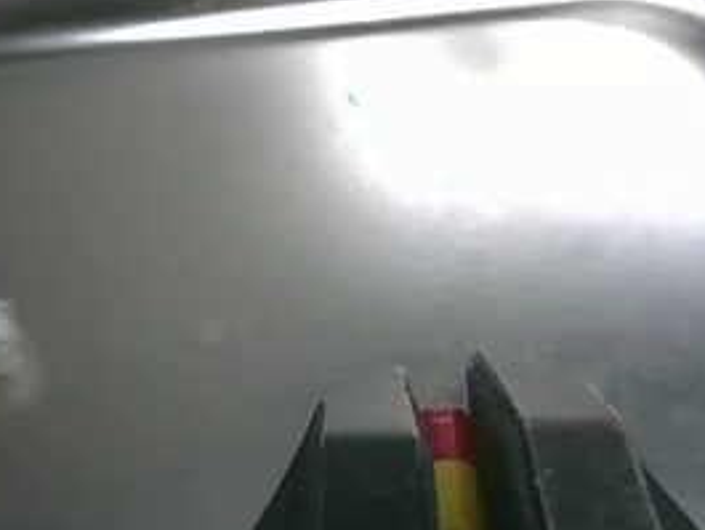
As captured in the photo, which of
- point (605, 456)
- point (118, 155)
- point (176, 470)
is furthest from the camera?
point (118, 155)

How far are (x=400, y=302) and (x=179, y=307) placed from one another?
24mm

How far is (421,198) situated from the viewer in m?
0.122

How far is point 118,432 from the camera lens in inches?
4.13

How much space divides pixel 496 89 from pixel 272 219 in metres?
0.034

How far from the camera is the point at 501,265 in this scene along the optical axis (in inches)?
4.61

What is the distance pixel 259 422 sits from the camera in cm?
10.6

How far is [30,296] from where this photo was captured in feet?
0.371

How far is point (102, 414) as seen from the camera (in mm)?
106

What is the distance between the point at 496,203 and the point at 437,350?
0.021m

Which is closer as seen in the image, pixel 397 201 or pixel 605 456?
pixel 605 456

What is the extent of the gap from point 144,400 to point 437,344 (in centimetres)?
3.1

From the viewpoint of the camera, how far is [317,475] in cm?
7.6

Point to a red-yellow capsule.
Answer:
(453, 507)

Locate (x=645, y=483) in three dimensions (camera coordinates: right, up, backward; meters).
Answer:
(0.021, -0.016, -0.076)

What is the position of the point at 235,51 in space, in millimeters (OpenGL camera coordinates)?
(-15, 27, -133)

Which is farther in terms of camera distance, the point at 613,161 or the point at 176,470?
the point at 613,161

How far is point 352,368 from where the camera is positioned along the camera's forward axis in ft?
0.359
